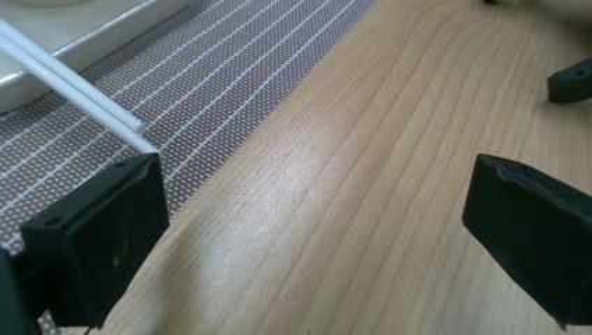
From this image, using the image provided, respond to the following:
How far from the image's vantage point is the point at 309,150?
0.448ft

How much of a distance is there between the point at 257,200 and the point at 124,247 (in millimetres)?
58

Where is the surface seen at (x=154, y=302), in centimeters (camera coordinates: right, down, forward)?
(-4.7, 4.5, 10.0)

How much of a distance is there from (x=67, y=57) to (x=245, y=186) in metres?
0.096

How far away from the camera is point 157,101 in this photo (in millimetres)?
142

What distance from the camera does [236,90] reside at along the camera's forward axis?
0.150 m

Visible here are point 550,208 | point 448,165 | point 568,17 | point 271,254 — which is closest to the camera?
point 550,208

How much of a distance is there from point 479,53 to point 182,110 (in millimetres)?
177

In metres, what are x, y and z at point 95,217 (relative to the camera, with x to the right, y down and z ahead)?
(-0.040, 0.010, 0.060)

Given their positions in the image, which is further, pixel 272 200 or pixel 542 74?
pixel 542 74

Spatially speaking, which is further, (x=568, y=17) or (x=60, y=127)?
(x=568, y=17)

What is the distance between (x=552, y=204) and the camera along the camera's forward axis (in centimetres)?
6.3

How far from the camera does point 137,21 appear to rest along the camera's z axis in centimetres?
15.1

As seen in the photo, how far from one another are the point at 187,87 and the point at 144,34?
47 mm

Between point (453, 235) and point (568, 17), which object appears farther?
point (568, 17)

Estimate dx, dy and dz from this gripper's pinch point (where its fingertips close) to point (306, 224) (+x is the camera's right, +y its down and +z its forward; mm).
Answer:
(-6, 20, 7)

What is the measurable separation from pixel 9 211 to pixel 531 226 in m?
0.164

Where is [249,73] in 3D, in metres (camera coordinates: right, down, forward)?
(-0.024, -0.049, 0.156)

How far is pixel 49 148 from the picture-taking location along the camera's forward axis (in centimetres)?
12.5

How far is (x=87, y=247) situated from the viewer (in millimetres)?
57

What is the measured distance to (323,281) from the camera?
0.356 ft

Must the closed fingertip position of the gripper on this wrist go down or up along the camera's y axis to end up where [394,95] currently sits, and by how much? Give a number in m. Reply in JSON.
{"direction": "up", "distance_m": 0.040}

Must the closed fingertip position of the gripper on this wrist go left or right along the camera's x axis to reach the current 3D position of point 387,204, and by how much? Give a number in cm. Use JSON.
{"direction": "right", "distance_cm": 2.8}

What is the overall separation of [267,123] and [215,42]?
62 mm

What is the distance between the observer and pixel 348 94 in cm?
15.7

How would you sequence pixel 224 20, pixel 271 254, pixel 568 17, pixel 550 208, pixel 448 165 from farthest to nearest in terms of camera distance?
pixel 568 17, pixel 224 20, pixel 448 165, pixel 271 254, pixel 550 208

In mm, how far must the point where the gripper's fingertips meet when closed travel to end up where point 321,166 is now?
21
